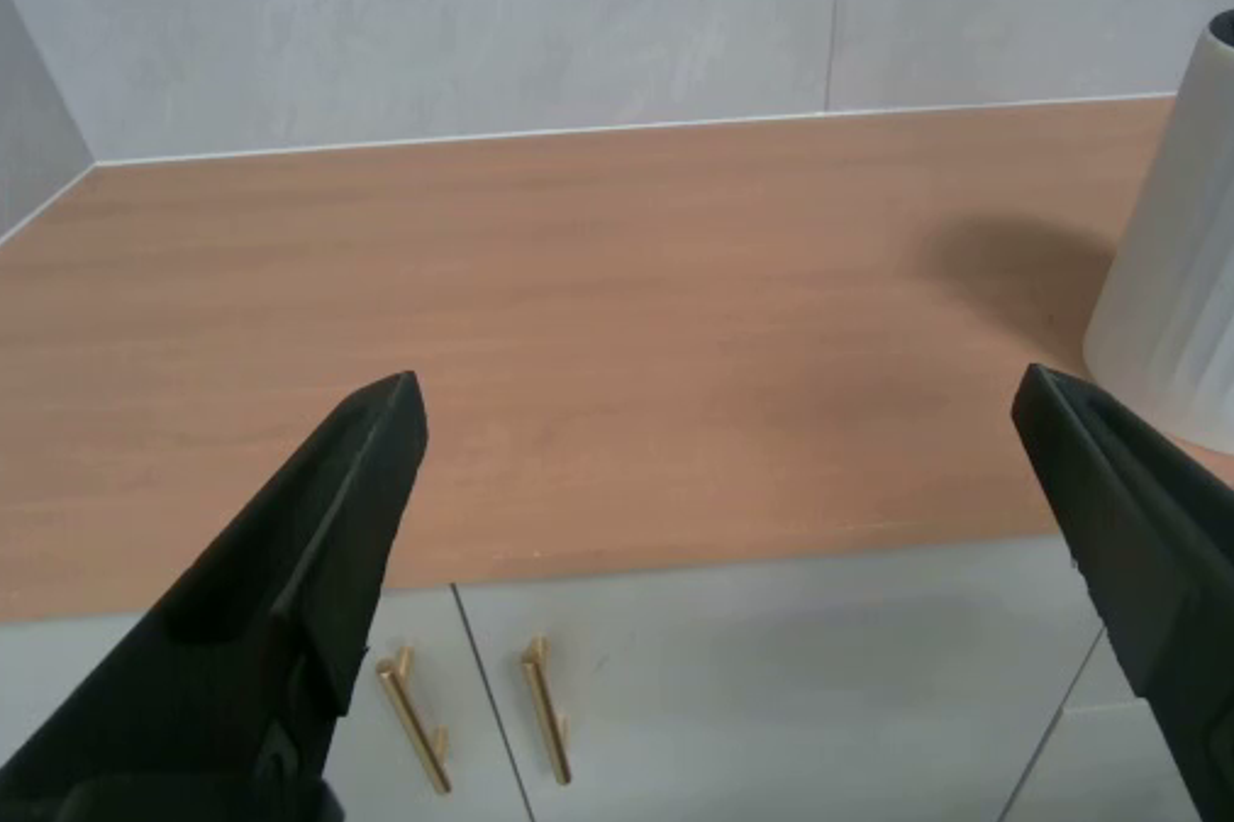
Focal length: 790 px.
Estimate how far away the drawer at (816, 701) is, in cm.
56.6
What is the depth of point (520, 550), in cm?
39.8
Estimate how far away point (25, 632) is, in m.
0.396
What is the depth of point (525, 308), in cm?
57.5
